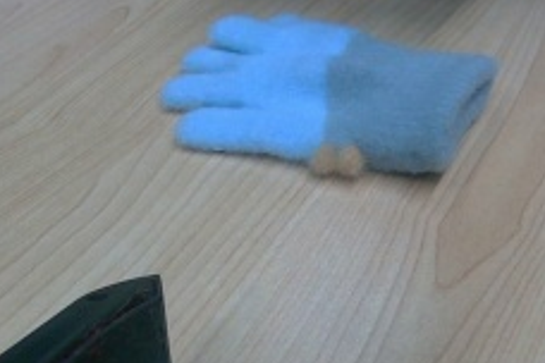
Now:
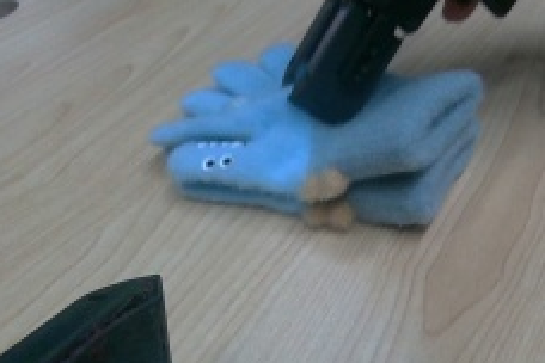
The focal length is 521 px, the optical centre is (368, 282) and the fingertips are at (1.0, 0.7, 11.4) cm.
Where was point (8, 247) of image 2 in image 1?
[1, 193]
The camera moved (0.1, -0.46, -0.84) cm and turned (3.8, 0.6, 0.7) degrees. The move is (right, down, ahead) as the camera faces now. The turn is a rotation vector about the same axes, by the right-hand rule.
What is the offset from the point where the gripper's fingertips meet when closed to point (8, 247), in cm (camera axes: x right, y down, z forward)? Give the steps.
Same point in image 1: (1, 193)
Lens distortion: small
Corrected for the turn = (1, 193) rotated by (-3.8, -0.6, -0.7) degrees = (-5, 232)
Disparity in y = 232 - 247 = -15 px
Pixels from centre = 232 - 282 = -50 px
Depth = (focal length * move down - pixels from centre * move ahead) / disparity = (521 * (-0.46) - (-50) * (-0.84)) / (-15) = (-239.66 - 42) / (-15) = -281.66 / (-15) = 18.8 cm
Right of the camera = (x - centre x) * depth / focal length = (8 - 368) * 18.8 / 521 = -13.0 cm
Down from the camera = (y - centre y) * depth / focal length = (247 - 282) * 18.8 / 521 = -1.3 cm
Offset = (right, down, depth) - fingertips = (-13.0, -1.3, 18.8) - (1.0, 0.7, 11.4) = (-14.0, -2.0, 7.4) cm
Is that point where the fingertips would close? no
